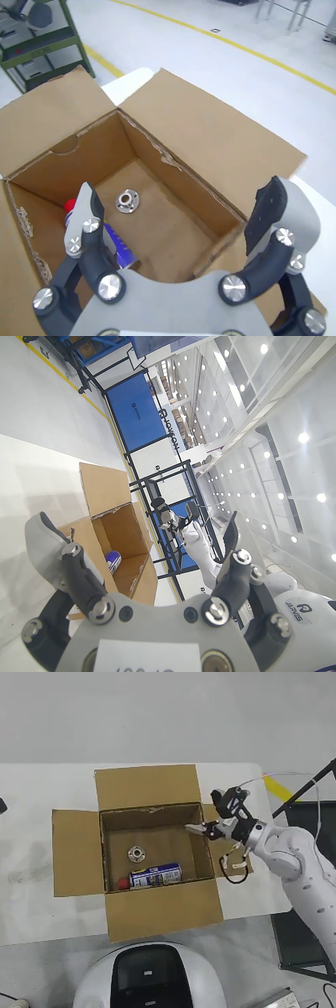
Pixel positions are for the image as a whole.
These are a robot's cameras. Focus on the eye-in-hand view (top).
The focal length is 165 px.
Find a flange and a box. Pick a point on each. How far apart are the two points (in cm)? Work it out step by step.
Flange: at (128, 202), depth ~ 36.5 cm
Box: at (205, 137), depth ~ 24.6 cm
Gap in the image plane ~ 19.2 cm
Depth gap = 36.5 - 24.6 = 11.9 cm
Total distance = sqrt(gap in the image plane**2 + depth gap**2) = sqrt(19.2**2 + 11.9**2) = 22.6 cm
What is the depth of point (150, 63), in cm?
173.4
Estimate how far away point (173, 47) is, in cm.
189.3
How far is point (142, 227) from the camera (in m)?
0.353
